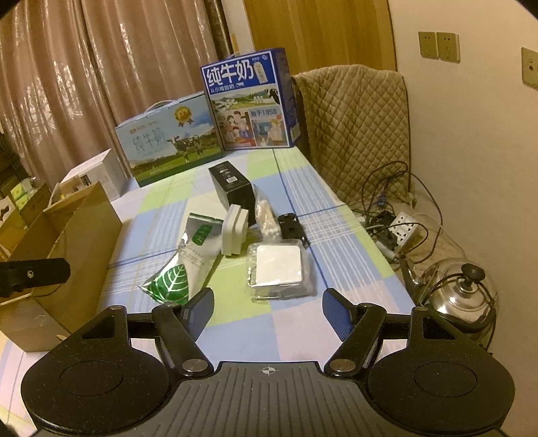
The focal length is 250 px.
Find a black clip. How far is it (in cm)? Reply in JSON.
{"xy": [290, 225], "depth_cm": 38.4}
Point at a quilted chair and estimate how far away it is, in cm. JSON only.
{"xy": [356, 128], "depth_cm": 74.1}
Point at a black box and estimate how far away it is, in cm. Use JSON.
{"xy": [232, 187], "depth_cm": 39.4}
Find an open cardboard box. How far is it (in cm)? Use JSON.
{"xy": [84, 232], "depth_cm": 37.2}
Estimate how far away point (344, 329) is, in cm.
9.8
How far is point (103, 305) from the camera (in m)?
0.353
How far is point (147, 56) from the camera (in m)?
1.129
